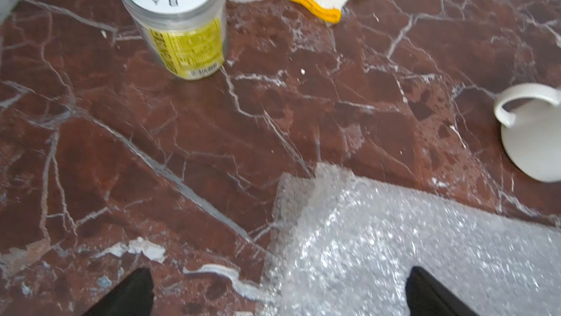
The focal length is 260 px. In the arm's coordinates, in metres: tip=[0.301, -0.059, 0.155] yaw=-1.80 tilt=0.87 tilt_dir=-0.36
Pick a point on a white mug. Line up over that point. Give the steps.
White mug: at (560, 151)
Where the gripper would land: (251, 260)
Gap right in the image ≈ 0.284 m
Gap up in the image ≈ 0.088 m
Image right, in the arm's axes = (cos(yaw), sin(yaw)) = (cos(-1.80), sin(-1.80)) = (-0.227, -0.974)
Image up, in the arm's axes = (-sin(yaw), cos(yaw)) = (0.974, -0.227)
Move = gap right × image right + gap up × image up = 0.284 × (-0.227, -0.974) + 0.088 × (0.974, -0.227) = (0.021, -0.297) m
New position = tip + move = (0.301, -0.059) + (0.021, -0.297) = (0.322, -0.356) m
Distance to move = √(0.021² + (-0.297)²) = 0.298 m
Lined up to begin with (within 0.02 m)? 0.298 ≥ 0.02, so no
